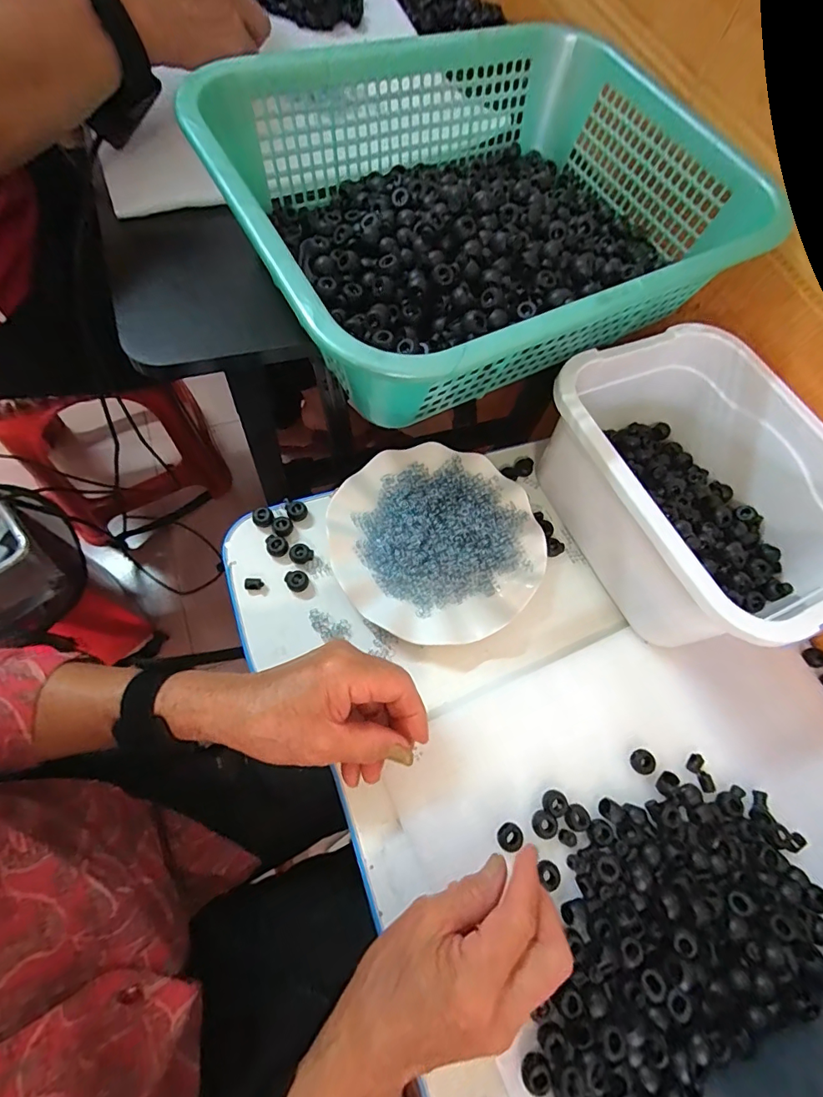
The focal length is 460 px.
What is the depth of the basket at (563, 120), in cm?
35.7
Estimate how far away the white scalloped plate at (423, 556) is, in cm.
40.4
